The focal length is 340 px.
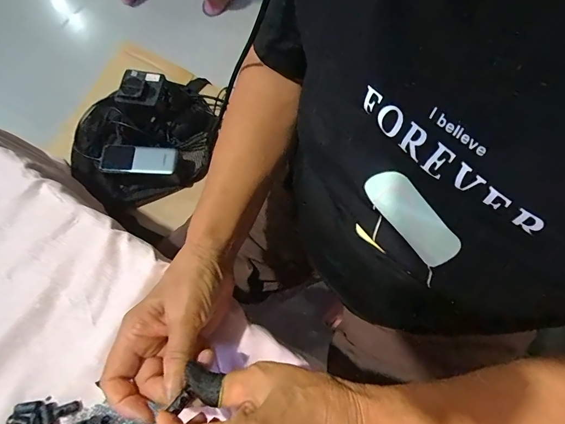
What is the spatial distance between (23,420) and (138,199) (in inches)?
14.74

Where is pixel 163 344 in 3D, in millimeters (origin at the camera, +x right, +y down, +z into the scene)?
(-95, 107, 273)

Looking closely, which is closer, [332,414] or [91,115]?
[332,414]

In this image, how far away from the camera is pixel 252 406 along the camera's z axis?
22.4cm

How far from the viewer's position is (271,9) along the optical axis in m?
0.290

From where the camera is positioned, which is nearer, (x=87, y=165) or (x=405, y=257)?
(x=405, y=257)

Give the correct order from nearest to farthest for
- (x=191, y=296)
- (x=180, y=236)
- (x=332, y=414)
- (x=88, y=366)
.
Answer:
1. (x=332, y=414)
2. (x=191, y=296)
3. (x=88, y=366)
4. (x=180, y=236)

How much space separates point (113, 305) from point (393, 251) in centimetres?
26.4

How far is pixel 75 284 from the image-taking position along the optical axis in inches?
13.03

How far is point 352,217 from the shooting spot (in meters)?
0.294

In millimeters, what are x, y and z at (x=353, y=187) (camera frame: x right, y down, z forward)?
(59, -21, 277)

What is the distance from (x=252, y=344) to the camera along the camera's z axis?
0.312m

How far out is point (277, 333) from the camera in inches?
32.63

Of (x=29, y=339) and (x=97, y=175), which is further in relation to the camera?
(x=97, y=175)

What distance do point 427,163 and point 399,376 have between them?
332mm

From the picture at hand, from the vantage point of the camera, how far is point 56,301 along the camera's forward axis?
1.072 ft

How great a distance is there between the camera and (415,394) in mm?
233

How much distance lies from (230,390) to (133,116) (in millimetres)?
530

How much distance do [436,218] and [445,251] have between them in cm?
2.4

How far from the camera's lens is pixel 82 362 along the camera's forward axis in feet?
1.028

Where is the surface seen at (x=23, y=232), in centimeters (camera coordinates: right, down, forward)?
(-25.9, 2.1, 34.2)

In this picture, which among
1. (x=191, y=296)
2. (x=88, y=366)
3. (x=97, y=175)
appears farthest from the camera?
(x=97, y=175)

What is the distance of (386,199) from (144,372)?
225mm
